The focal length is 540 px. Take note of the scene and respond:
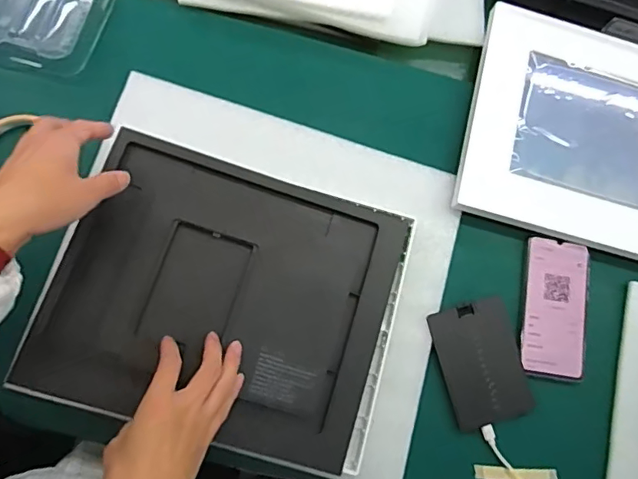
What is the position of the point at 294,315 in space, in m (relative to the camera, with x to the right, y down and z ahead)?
(-0.023, 0.071, 0.511)

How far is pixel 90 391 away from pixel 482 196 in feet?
1.374

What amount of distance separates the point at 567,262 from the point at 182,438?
420 mm

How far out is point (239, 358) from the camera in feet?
1.582

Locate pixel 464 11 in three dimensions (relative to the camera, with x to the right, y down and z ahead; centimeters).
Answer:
(17.0, -26.5, 60.8)

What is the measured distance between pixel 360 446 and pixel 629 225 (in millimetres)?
361

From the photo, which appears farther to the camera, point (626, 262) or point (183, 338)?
point (626, 262)

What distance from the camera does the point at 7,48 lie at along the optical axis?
55.3 cm

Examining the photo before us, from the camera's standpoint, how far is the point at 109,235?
50.7 centimetres

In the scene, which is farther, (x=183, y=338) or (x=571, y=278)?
(x=571, y=278)

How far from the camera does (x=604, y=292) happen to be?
1.887ft

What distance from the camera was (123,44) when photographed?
58.3 centimetres

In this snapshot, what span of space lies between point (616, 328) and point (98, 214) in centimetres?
54.3

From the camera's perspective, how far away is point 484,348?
544mm

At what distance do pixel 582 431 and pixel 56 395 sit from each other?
0.507 meters

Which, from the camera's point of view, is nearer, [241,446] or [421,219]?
[241,446]

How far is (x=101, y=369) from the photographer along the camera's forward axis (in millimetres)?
485

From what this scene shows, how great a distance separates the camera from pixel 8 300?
367mm

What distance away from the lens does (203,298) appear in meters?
0.509

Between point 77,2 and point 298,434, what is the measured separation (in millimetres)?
504

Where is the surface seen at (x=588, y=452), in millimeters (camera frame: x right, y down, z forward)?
(277, 218, 546)
